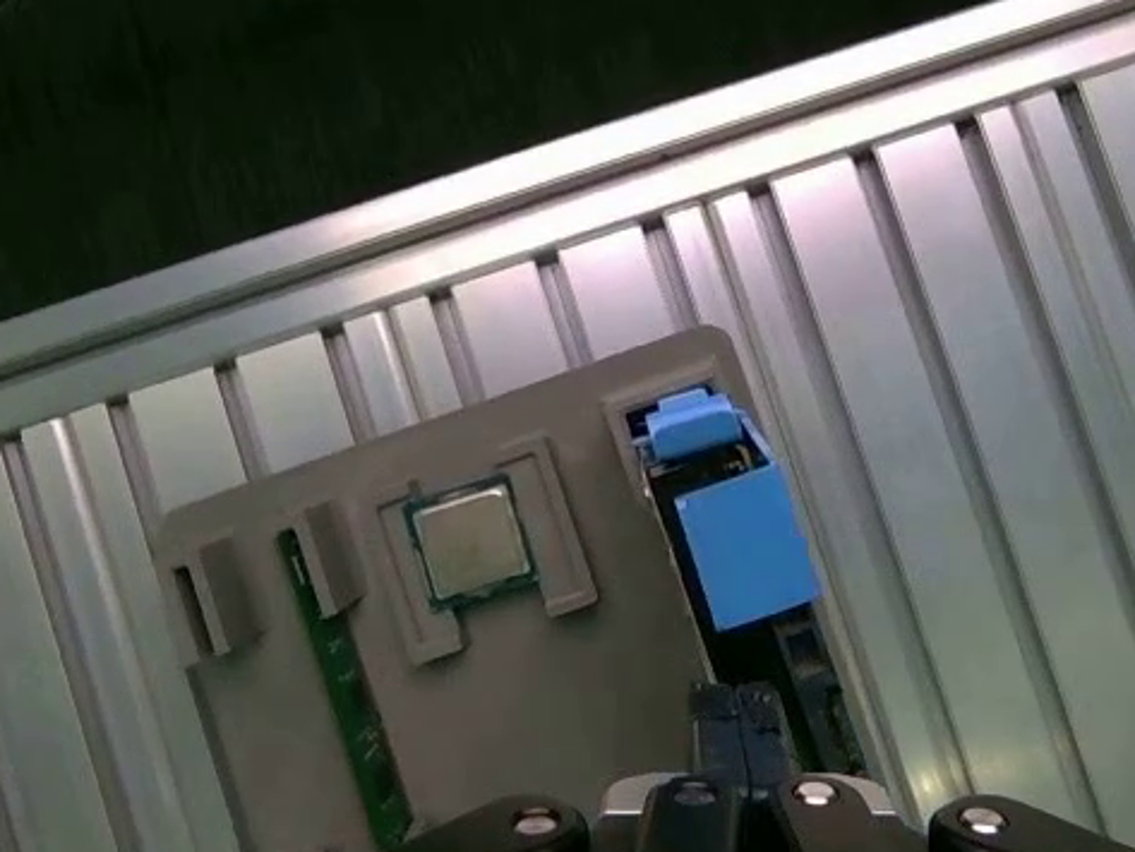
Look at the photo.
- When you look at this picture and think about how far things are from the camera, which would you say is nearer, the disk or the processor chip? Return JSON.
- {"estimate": "disk"}
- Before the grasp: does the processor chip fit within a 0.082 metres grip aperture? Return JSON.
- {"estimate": true}
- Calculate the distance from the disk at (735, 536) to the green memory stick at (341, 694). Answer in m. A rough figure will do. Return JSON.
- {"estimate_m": 0.19}
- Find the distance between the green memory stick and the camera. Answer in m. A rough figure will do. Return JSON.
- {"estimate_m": 0.30}
